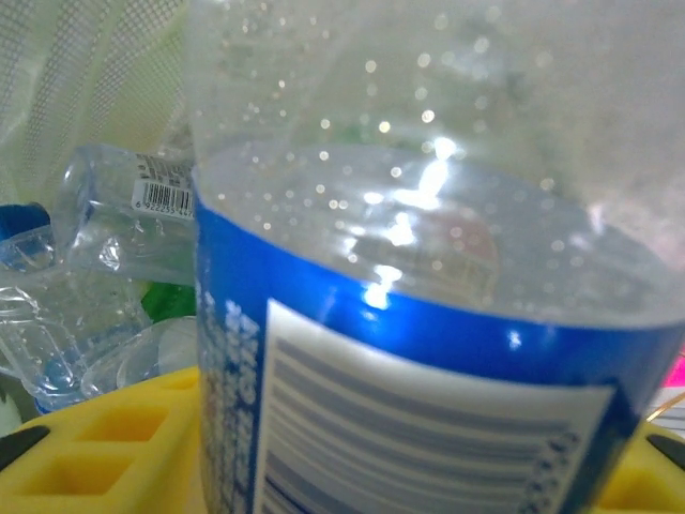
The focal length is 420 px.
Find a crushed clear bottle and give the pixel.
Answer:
(118, 203)

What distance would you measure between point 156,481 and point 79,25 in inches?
6.10

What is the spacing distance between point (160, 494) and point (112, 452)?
0.01 metres

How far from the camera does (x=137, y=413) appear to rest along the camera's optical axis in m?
0.07

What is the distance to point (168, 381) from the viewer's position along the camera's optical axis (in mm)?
78

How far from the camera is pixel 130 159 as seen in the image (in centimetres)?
16.6

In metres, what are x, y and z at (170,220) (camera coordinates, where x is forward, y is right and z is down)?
(0.163, -0.067, -0.014)

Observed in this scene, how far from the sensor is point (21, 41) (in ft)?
0.43

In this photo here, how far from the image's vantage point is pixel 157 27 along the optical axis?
0.17 m

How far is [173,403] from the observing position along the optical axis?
7.1 cm

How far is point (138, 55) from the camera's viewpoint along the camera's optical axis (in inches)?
6.92

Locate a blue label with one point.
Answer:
[428, 365]

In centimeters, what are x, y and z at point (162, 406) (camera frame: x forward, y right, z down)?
(7.1, -3.0, 2.6)

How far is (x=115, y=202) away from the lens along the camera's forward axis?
0.16m
